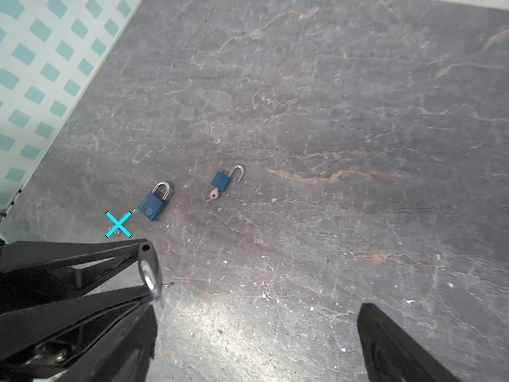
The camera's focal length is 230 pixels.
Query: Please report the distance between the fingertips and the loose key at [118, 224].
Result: 39.8 centimeters
